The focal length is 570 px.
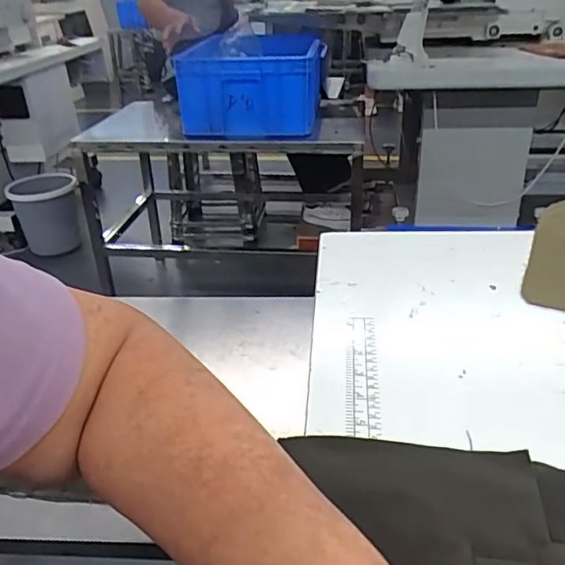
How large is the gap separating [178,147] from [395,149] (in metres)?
1.541

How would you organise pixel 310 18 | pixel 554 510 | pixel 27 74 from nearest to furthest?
pixel 554 510, pixel 310 18, pixel 27 74

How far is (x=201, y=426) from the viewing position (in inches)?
10.88

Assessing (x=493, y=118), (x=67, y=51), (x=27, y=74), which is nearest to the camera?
(x=493, y=118)

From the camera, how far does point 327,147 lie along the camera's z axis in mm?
1468

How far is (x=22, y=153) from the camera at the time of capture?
2294mm

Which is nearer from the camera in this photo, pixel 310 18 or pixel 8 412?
pixel 8 412

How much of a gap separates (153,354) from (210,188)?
243.8cm

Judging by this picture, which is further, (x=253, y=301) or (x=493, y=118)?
(x=493, y=118)

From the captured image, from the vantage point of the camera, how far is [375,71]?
5.256ft

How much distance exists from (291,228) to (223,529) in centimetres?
231.6

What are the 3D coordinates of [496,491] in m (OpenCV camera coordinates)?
(0.115, 0.112, 0.304)

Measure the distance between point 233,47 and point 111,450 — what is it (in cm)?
160.9

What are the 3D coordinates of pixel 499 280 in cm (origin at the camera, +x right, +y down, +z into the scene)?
(19.5, -0.2, 50.8)

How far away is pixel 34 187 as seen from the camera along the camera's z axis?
2298 millimetres

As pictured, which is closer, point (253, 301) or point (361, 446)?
point (361, 446)

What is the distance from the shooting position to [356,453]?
344 millimetres

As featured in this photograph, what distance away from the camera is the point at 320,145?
147.7cm

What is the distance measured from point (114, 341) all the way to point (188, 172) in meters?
2.309

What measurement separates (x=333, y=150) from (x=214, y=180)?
1283mm

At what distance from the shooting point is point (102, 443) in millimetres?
297

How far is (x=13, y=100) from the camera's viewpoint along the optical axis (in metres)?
2.185

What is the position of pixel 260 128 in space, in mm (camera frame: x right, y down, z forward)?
(-57, -400, 1474)
